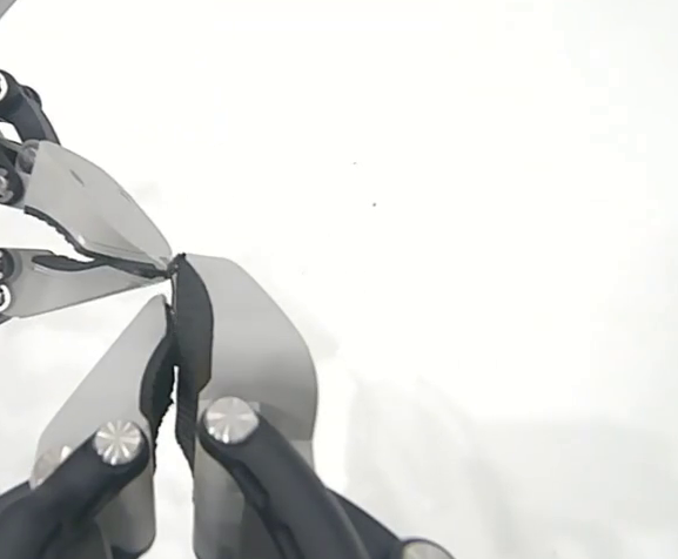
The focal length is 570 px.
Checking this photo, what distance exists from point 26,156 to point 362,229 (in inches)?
7.32

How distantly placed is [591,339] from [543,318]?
1.9 centimetres

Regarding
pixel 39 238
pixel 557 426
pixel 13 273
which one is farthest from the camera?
pixel 39 238

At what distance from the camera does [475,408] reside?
0.839 feet

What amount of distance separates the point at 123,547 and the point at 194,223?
0.818 ft

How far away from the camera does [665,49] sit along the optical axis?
29.6 cm

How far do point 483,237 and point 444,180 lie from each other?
0.117 ft

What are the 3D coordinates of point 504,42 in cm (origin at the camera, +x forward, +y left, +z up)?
(31.2, -7.8, 12.0)

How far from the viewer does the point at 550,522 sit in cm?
23.7

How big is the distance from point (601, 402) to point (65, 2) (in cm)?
44.9

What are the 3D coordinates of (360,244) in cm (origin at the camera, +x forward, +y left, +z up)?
(28.9, -0.8, 1.7)

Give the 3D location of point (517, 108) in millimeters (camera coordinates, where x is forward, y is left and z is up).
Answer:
(299, -81, 82)

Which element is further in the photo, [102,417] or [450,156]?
[450,156]

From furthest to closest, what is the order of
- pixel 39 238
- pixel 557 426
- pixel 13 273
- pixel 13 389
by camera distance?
1. pixel 39 238
2. pixel 13 389
3. pixel 557 426
4. pixel 13 273

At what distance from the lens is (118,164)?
334mm

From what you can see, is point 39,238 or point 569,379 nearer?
point 569,379

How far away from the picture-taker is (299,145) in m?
0.32

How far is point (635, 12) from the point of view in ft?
1.00

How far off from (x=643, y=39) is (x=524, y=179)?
0.266 ft

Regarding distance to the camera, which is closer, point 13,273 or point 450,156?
point 13,273

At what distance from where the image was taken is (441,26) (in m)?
0.32

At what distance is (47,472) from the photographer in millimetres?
71

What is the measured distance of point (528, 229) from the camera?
10.96 inches
